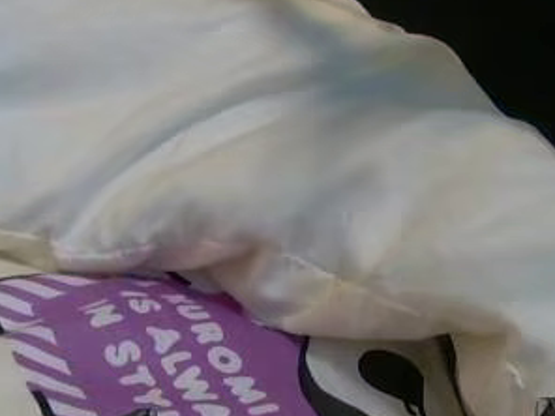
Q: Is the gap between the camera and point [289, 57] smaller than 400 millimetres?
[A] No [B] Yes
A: [B] Yes
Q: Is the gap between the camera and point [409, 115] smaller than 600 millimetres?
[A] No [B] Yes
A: [B] Yes
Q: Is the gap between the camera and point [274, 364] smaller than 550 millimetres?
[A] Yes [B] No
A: [A] Yes
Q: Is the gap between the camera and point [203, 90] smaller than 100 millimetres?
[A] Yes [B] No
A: [B] No
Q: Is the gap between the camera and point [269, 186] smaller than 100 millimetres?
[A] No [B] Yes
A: [A] No
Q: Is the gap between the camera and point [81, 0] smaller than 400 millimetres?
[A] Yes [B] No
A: [A] Yes
